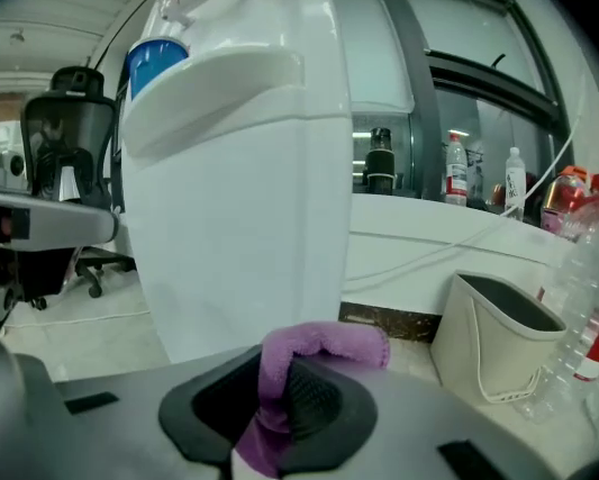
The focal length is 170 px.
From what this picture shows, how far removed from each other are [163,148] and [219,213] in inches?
3.79

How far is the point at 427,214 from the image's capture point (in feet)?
1.185

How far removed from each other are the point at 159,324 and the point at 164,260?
0.130 m

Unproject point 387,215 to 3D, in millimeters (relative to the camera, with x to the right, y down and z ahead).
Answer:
(207, -61, 388)

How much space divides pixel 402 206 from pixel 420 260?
135 millimetres

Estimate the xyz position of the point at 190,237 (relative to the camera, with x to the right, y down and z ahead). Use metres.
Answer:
(-0.101, -0.004, 0.140)

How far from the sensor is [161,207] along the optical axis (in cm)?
14.0

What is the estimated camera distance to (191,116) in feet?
0.352

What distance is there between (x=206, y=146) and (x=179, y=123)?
3.1 cm

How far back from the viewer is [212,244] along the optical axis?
0.438 feet

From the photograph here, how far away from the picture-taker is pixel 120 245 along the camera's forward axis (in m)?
0.819

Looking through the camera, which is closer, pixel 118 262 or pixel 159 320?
pixel 159 320

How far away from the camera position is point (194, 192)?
13.2cm

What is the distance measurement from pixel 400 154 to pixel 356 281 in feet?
2.054

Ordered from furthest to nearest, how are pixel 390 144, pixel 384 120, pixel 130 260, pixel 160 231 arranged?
pixel 130 260
pixel 384 120
pixel 390 144
pixel 160 231

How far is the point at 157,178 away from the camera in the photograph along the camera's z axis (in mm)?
134

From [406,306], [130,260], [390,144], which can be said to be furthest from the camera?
[130,260]

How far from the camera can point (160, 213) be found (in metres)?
0.142

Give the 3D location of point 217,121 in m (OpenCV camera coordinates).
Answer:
(-0.066, -0.103, 0.121)

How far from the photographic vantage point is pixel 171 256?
15.1 cm

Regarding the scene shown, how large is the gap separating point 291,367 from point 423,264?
0.430m

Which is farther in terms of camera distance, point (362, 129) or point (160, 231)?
point (362, 129)

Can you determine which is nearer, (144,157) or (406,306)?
(144,157)
